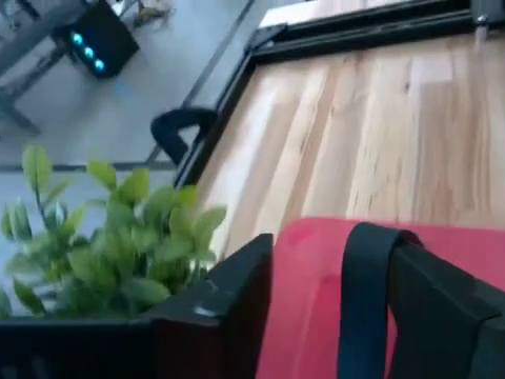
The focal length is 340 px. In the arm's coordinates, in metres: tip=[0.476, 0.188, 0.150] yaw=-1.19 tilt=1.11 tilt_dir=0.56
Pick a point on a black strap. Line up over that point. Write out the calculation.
Black strap: at (375, 240)
Where the gripper would land: (401, 373)
Gap right in the picture ≈ 0.013 m (as if seen from straight overhead; perspective puts the point's pixel left of the landing spot)
Gap up in the picture ≈ 0.000 m
Picture right, in the arm's axes = (cos(yaw), sin(yaw)) = (cos(-1.19), sin(-1.19)) = (0.372, -0.928)
Picture up, in the arm's axes = (-sin(yaw), cos(yaw)) = (0.928, 0.372)
Move = gap right × picture right + gap up × picture up = 0.013 × (0.372, -0.928) + 0.000 × (0.928, 0.372) = (0.005, -0.012) m
New position = tip + move = (0.476, 0.188) + (0.005, -0.012) = (0.481, 0.176) m
Length of the move = √(0.005² + (-0.012)²) = 0.013 m
Lined up already (within 0.02 m)? 0.013 < 0.02, so yes
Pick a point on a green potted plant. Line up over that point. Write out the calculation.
Green potted plant: at (103, 274)
Where the gripper would land: (401, 373)
Gap right in the picture ≈ -0.121 m
Gap up in the picture ≈ 0.021 m
Picture right, in the arm's axes = (cos(yaw), sin(yaw)) = (cos(-1.19), sin(-1.19)) = (0.372, -0.928)
Picture up, in the arm's axes = (-sin(yaw), cos(yaw)) = (0.928, 0.372)
Move = gap right × picture right + gap up × picture up = -0.121 × (0.372, -0.928) + 0.021 × (0.928, 0.372) = (-0.026, 0.120) m
New position = tip + move = (0.476, 0.188) + (-0.026, 0.120) = (0.450, 0.308) m
Length of the move = √((-0.026)² + 0.120²) = 0.123 m
Lined up already (within 0.02 m)? 0.123 ≥ 0.02, so no
